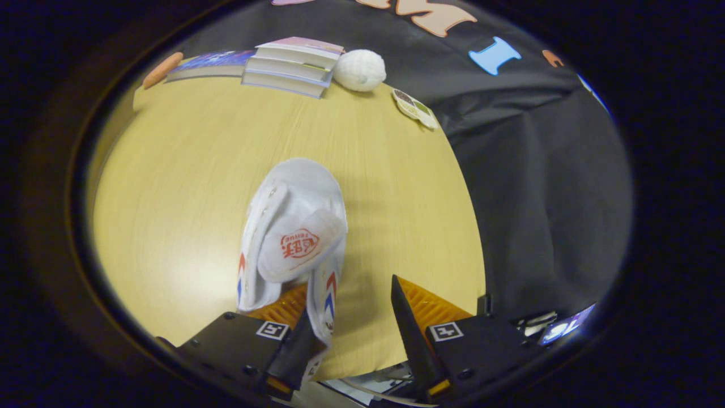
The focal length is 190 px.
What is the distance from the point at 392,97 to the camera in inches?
18.38

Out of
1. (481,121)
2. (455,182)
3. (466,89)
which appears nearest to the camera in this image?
(455,182)

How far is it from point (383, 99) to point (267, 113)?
1.111 feet

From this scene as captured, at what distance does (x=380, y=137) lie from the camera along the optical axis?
0.333 m

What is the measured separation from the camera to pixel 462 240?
328 mm

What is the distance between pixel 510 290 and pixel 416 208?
69.4 cm

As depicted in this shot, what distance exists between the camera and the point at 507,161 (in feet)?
2.121

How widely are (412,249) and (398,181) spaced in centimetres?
12.7

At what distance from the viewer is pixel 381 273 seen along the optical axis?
20.9 centimetres

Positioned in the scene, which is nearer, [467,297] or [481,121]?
[467,297]

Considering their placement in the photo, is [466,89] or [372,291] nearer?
[372,291]

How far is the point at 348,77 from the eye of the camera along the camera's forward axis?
0.290 metres

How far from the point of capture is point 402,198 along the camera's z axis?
28.5 cm

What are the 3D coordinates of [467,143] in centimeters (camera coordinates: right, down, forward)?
(51.3, -40.0, 79.5)

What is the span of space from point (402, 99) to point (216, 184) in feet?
1.748

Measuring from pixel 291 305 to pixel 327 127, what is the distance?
284 mm

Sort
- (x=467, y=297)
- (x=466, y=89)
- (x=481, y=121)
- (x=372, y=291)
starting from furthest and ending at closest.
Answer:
(x=481, y=121) → (x=466, y=89) → (x=467, y=297) → (x=372, y=291)

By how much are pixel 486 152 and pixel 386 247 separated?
86.1 centimetres

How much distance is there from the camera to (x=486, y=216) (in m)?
0.746

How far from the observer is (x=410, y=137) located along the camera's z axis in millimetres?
400

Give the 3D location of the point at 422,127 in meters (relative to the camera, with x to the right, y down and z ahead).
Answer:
(0.165, -0.283, 0.479)

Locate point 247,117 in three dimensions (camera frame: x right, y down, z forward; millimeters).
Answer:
(-174, -156, 195)

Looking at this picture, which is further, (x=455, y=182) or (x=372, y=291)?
(x=455, y=182)
